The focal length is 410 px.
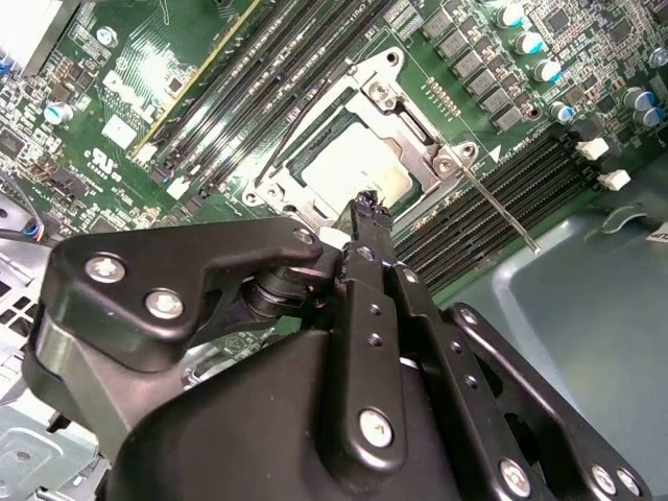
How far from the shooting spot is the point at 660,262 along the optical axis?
163 millimetres

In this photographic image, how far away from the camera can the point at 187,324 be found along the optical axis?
0.069 m

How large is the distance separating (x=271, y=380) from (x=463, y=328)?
0.066m

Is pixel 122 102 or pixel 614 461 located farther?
pixel 122 102

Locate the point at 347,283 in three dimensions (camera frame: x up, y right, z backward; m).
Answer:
(-0.009, 0.004, -0.104)

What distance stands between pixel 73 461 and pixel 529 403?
0.675 ft

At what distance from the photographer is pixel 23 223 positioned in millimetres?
237

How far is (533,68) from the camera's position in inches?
6.95

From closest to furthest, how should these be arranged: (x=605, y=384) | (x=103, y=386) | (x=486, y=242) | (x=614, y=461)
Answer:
1. (x=103, y=386)
2. (x=614, y=461)
3. (x=605, y=384)
4. (x=486, y=242)

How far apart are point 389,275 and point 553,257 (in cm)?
12.5

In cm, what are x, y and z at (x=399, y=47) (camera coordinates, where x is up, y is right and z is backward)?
(8.6, 2.8, -17.5)

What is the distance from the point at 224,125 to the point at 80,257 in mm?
137

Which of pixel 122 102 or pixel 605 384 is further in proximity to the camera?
pixel 122 102

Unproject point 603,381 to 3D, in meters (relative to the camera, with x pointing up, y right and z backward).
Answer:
(-0.048, 0.099, -0.149)

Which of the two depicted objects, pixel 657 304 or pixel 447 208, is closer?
pixel 657 304

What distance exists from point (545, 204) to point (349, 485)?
0.617 ft

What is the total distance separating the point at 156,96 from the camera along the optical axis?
0.189m

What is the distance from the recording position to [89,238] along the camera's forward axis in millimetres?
74

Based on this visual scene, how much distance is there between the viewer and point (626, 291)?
166 mm

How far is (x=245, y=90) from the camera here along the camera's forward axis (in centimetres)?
18.4

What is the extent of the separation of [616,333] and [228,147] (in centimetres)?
18.3

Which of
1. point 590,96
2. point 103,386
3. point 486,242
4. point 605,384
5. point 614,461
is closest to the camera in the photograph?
point 103,386

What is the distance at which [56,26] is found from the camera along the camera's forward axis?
17.2 centimetres
